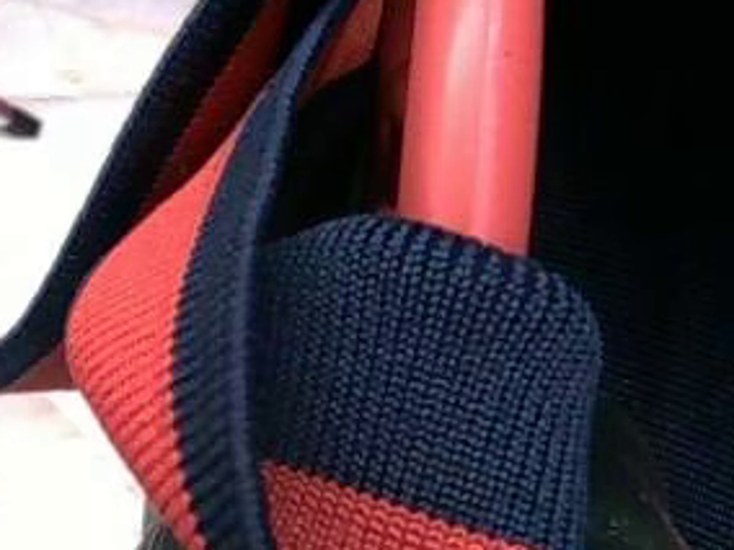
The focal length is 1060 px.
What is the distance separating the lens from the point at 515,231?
7.6 cm

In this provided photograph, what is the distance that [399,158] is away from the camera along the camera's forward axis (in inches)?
3.18

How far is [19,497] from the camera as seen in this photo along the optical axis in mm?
900

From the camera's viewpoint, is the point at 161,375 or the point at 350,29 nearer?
the point at 161,375

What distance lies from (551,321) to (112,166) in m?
0.043

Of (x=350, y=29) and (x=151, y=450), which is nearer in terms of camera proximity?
(x=151, y=450)

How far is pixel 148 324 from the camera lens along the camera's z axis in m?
0.064

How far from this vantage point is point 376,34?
3.40 inches

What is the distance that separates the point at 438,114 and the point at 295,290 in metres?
0.021

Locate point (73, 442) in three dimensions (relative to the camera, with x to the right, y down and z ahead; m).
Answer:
(-0.266, 0.152, 0.922)

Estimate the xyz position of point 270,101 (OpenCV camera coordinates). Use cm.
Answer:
(-0.7, -1.3, 7.8)

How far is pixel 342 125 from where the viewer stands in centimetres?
8.6

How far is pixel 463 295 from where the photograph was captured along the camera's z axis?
2.49 inches

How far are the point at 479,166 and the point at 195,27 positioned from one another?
2.6 centimetres

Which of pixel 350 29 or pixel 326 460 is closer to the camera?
pixel 326 460

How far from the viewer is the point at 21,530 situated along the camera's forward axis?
0.884m
